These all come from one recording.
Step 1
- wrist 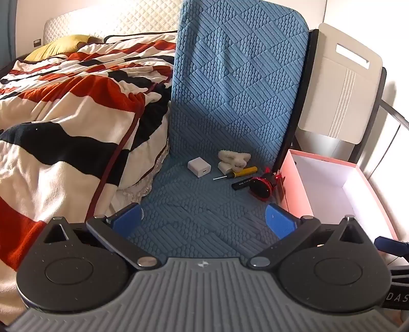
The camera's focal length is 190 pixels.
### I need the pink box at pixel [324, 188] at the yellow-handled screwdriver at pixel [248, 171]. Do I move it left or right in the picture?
left

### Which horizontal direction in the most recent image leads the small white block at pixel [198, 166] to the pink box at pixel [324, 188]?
right

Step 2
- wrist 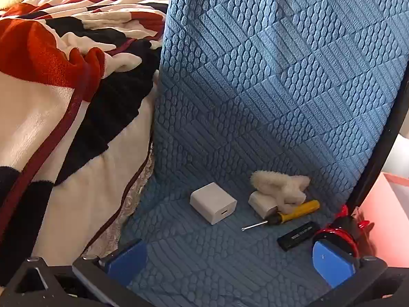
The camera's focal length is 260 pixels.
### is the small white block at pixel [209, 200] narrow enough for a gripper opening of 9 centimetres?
yes

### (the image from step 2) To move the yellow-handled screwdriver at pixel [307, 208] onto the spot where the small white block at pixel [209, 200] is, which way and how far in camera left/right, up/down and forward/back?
left: 16.0 centimetres, then up: 1.8 centimetres, then back: 4.8 centimetres

